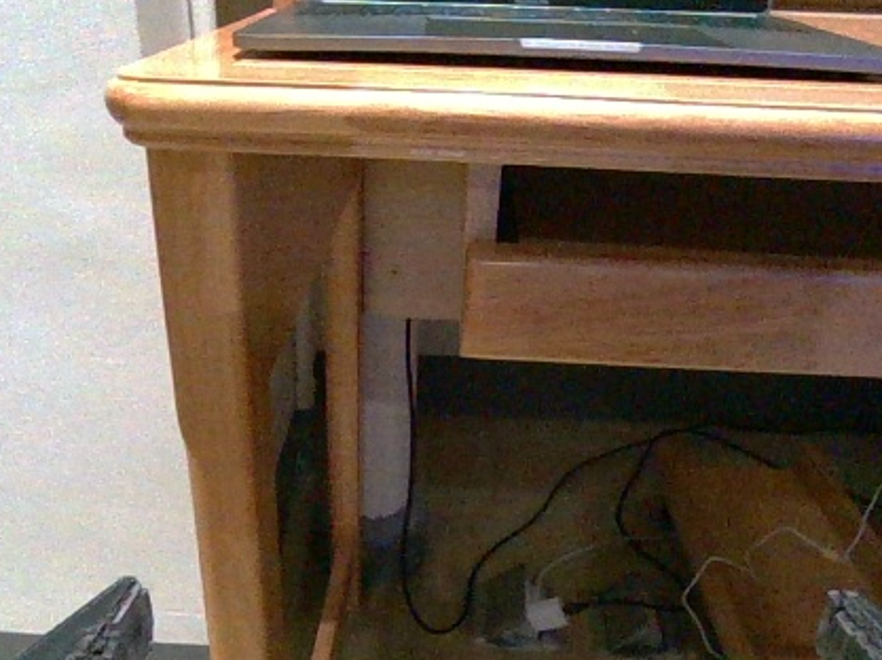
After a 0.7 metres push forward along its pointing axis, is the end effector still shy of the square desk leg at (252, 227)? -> No
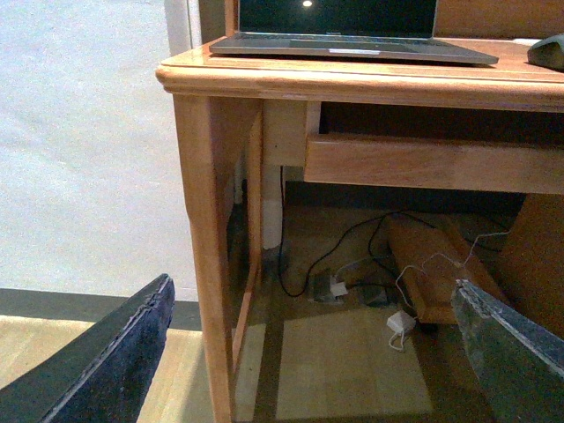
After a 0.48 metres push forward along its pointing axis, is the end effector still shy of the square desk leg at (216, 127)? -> No
